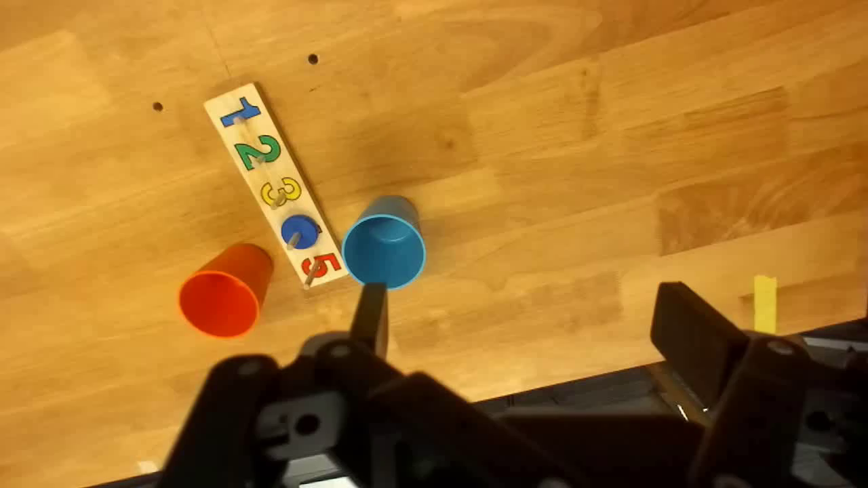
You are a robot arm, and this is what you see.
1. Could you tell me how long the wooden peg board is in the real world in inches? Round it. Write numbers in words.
Eight inches
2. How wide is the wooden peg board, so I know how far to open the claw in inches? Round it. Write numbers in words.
Two inches
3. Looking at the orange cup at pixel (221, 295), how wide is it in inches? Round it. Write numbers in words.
Four inches
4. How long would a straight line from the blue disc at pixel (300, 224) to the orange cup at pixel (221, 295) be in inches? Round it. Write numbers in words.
Five inches
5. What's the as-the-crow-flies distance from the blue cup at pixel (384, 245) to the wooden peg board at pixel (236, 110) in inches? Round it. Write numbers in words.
Eight inches
